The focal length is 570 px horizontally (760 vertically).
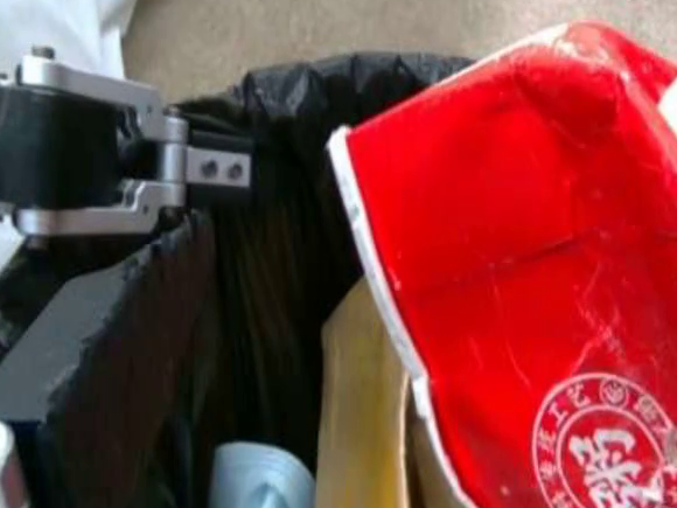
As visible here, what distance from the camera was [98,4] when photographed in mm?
659

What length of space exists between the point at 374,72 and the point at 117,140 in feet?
0.344

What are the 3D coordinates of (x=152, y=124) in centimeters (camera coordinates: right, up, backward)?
(-6.2, 3.3, -20.1)

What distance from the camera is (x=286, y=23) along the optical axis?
0.748m

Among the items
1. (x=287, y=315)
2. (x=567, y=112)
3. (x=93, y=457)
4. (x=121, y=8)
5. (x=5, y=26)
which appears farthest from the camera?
(x=121, y=8)

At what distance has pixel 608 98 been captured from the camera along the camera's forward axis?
9.9cm

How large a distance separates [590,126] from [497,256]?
27 mm

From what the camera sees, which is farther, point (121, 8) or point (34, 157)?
point (121, 8)

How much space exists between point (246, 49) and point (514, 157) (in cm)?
65.3

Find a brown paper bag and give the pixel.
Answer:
(367, 481)

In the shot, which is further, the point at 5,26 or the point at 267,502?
the point at 5,26

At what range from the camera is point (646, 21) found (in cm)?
75.4

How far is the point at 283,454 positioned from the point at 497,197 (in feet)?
0.637

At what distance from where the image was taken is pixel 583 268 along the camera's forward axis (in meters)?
0.107

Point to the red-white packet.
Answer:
(566,306)

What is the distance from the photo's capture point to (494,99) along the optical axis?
11.3 centimetres

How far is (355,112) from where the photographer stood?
0.246 meters

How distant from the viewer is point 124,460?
0.301 feet

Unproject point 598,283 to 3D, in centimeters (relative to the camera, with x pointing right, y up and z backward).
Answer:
(5.1, -0.4, -10.6)
